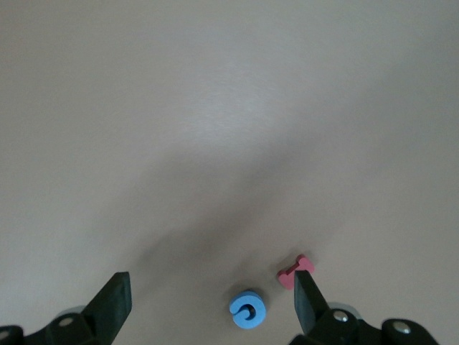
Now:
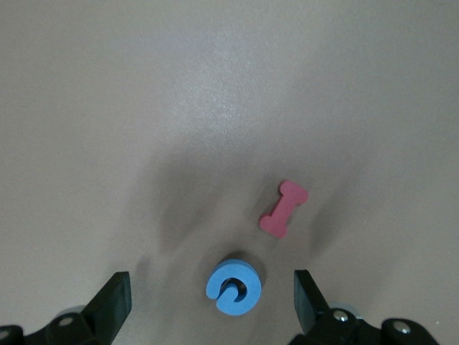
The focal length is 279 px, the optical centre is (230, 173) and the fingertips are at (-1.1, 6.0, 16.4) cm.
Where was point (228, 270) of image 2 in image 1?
[247, 298]
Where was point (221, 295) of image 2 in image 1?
[238, 313]
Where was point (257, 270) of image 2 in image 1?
[265, 302]
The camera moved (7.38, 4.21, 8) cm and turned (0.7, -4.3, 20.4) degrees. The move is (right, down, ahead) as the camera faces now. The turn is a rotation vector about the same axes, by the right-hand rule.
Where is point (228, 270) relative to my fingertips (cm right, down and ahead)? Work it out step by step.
In image 1: (247, 298)
Lens distortion: small
With the camera's turn undone = (247, 298) rotated by (-0.7, 4.3, -20.4) degrees = (312, 286)
Parallax in x = 312 − 228 = 84 px
Pixels from centre = 312 − 230 = 82 px
Depth = (focal length × move right − pixels from centre × move ahead) / parallax = (279 × 7.38 − 82 × 8) / 84 = (2059.02 − 656) / 84 = 1403.02 / 84 = 16.7 cm
Right of the camera = (x − centre x) × depth / focal length = (228 − 230) × 16.7 / 279 = -0.1 cm
Down from the camera = (y − centre y) × depth / focal length = (270 − 173) × 16.7 / 279 = 5.8 cm
From the fingertips = (right, down, depth) − fingertips = (-0.1, 5.8, 16.7) − (-1.1, 6.0, 16.4) = (1.0, -0.2, 0.3) cm
Between the fingers? yes
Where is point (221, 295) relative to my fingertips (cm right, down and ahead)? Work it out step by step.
In image 1: (238, 313)
Lens distortion: small
With the camera's turn undone = (238, 313) rotated by (-0.7, 4.3, -20.4) degrees = (309, 303)
Parallax in x = 309 − 221 = 88 px
Pixels from centre = 309 − 230 = 79 px
Depth = (focal length × move right − pixels from centre × move ahead) / parallax = (279 × 7.38 − 79 × 8) / 88 = (2059.02 − 632) / 88 = 1427.02 / 88 = 16.2 cm
Right of the camera = (x − centre x) × depth / focal length = (221 − 230) × 16.2 / 279 = -0.5 cm
Down from the camera = (y − centre y) × depth / focal length = (295 − 173) × 16.2 / 279 = 7.1 cm
From the fingertips = (right, down, depth) − fingertips = (-0.5, 7.1, 16.2) − (-1.1, 6.0, 16.4) = (0.6, 1.1, -0.2) cm
Between the fingers? maybe
